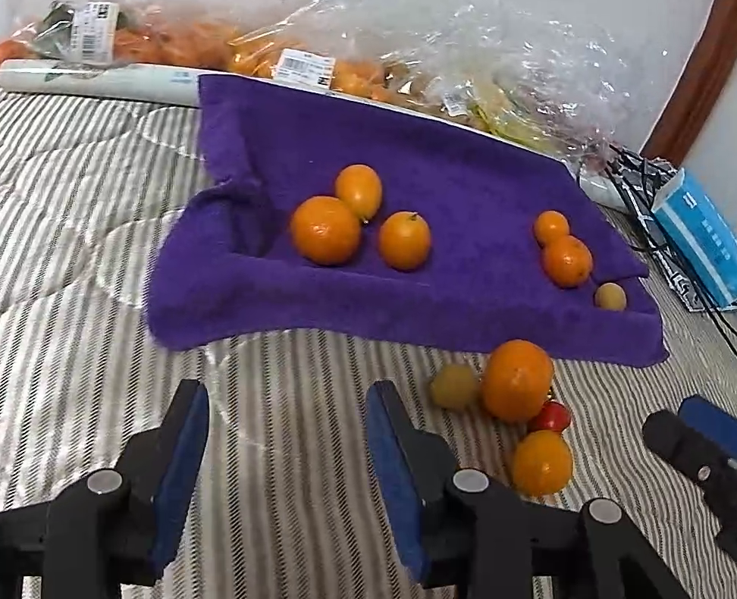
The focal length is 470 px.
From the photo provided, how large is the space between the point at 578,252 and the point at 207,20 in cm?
40.5

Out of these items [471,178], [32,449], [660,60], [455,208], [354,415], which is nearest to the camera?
[32,449]

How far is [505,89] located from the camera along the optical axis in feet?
1.446

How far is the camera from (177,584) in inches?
5.62

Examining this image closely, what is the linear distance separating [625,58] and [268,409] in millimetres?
510

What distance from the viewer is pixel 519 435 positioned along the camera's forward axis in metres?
0.250

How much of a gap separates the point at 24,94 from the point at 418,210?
358mm

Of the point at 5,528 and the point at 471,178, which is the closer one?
the point at 5,528

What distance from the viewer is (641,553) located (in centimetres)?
6.2

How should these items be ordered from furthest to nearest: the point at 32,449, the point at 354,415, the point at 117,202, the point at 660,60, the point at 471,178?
the point at 660,60
the point at 471,178
the point at 117,202
the point at 354,415
the point at 32,449

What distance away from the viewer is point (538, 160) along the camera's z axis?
0.434 m

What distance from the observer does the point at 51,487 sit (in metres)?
0.146

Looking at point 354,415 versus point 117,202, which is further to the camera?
point 117,202

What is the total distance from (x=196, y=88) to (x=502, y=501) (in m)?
0.374

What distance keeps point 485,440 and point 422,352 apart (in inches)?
2.45

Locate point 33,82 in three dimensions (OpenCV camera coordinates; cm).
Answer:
(-27.7, -18.5, 28.7)

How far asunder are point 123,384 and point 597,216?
40.3 centimetres

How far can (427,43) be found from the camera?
43.3cm

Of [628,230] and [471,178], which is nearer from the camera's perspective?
[471,178]

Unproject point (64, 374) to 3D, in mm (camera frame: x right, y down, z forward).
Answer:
(-137, 37, 178)

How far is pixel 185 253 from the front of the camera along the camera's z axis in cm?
20.6

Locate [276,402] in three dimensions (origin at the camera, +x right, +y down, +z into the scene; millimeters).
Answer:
(-42, 49, 213)

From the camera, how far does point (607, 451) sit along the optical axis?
10.45 inches
